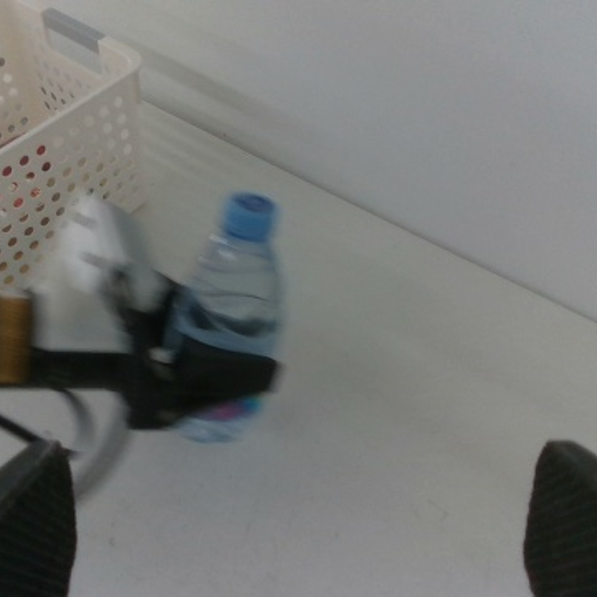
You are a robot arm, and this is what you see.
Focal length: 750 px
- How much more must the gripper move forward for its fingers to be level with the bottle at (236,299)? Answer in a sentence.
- In the gripper's forward direction, the gap from the tips to the bottle at (236,299) measures 28.0 cm.
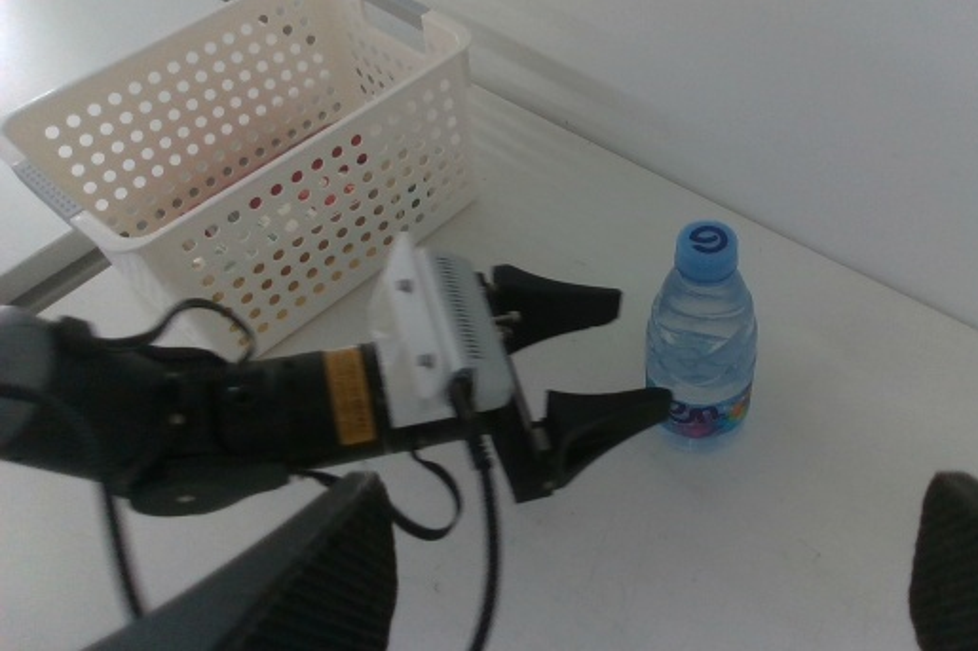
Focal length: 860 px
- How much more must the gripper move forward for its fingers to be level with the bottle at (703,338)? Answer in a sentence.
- In the gripper's forward direction, the gap from the tips to the bottle at (703,338) measures 32.4 cm.
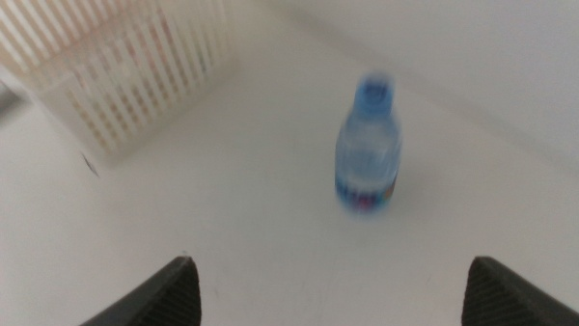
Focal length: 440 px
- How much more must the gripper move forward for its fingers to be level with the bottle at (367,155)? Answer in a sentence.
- In the gripper's forward direction, the gap from the tips to the bottle at (367,155) measures 28.1 cm.
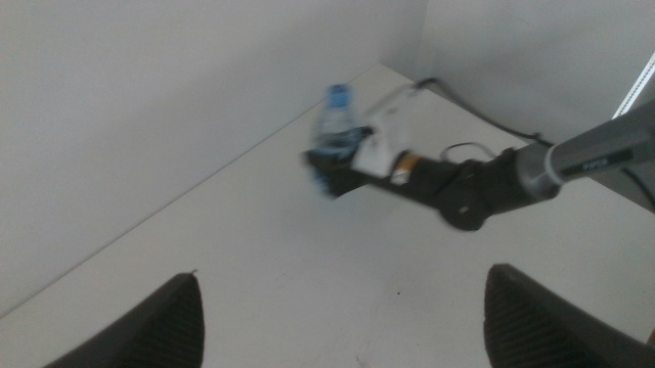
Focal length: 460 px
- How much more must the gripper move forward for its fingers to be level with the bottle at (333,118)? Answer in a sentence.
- In the gripper's forward direction, the gap from the tips to the bottle at (333,118) measures 43.5 cm.
